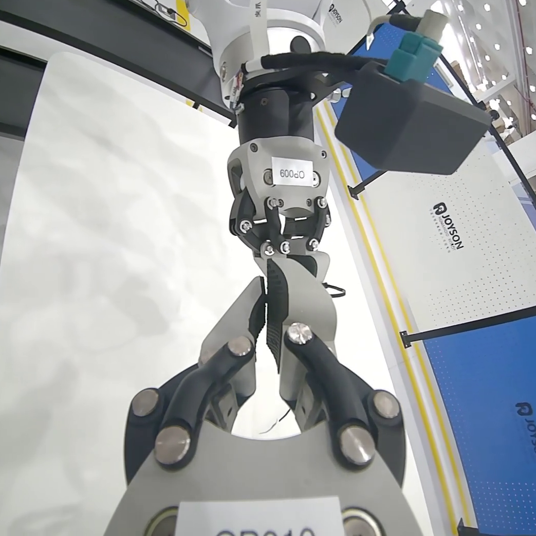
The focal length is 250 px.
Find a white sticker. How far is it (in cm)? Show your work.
Pixel: (295, 516)
Endpoints: (177, 516), (341, 516)
Span in pixels = 341 - 177 = 164 px
Real span ≈ 3.2 cm
Depth = focal length * real span / span in pixels = 250 * 3.2 / 164 = 4.9 cm
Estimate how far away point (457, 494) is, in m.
1.619
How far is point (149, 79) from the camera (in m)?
0.640
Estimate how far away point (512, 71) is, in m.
3.793
